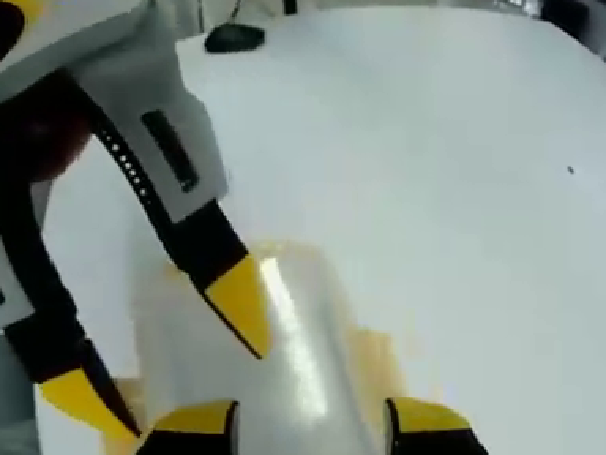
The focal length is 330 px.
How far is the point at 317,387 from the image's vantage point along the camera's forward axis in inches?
7.81

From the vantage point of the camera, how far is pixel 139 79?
0.083 meters

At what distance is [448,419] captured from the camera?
81 millimetres

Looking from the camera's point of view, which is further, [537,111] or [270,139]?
[537,111]

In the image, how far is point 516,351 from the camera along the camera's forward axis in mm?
199

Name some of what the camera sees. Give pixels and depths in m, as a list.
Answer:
- container [297, 384]: 0.200 m
- yellow latch [374, 357]: 0.207 m

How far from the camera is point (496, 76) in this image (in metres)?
0.414

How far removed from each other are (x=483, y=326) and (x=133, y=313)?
0.267 m

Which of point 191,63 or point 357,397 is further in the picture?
point 191,63

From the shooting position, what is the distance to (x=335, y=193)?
0.287 meters

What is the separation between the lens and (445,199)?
0.280 metres

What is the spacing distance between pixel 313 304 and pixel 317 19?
0.529 metres

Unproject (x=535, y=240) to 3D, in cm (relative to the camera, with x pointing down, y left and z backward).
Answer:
(1.0, -21.1, -25.1)

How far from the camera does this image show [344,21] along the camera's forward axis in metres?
0.523

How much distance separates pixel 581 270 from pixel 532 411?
0.474 feet

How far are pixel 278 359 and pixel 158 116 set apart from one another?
0.173m

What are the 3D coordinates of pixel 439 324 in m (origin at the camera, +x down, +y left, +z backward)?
(0.069, -0.097, -0.217)

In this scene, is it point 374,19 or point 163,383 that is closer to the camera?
point 163,383
